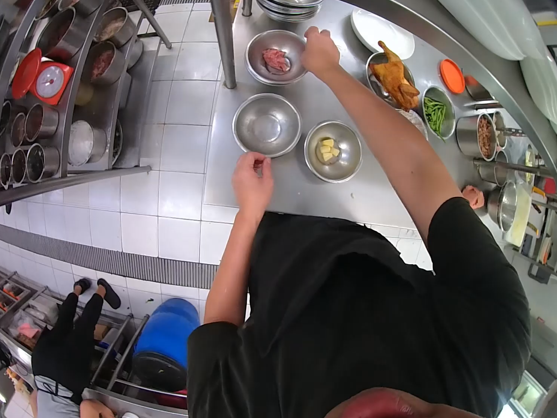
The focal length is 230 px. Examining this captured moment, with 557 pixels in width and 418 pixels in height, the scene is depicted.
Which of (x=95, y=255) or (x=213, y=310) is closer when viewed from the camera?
(x=213, y=310)

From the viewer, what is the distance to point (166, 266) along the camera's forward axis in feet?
4.973

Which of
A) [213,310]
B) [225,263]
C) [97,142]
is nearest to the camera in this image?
[213,310]

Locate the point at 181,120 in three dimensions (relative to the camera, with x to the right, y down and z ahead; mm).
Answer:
(-597, -560, 1276)

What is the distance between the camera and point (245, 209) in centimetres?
45.3

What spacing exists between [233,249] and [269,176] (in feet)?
0.548

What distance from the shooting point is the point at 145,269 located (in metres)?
1.481

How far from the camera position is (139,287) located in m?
1.487

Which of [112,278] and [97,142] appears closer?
[97,142]

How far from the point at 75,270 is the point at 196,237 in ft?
4.110

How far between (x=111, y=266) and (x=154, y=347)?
2.639 feet

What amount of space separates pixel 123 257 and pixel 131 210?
39.0cm

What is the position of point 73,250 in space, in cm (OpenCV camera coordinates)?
(-170.5, 32.6, 133.0)

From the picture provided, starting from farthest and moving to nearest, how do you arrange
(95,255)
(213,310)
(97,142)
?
(95,255) > (97,142) > (213,310)

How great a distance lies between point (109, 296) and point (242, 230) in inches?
69.11

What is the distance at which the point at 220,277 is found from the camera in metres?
0.444

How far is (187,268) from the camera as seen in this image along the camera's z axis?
1.567m

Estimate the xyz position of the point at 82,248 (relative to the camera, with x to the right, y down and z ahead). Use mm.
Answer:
(-1588, 302, 1351)

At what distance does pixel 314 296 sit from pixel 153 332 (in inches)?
51.68

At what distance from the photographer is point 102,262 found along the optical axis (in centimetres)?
139.3

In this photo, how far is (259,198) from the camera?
1.488 ft

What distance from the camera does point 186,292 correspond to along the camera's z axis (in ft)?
5.055
